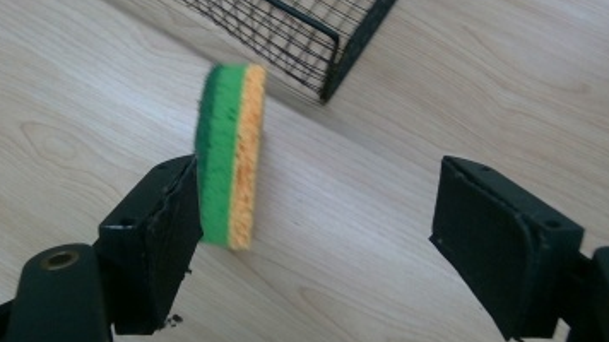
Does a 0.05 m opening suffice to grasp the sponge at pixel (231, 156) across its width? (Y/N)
Y
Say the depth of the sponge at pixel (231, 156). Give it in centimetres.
Somewhere near 14.5 cm.
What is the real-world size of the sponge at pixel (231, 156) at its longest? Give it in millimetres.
Around 74 mm long.
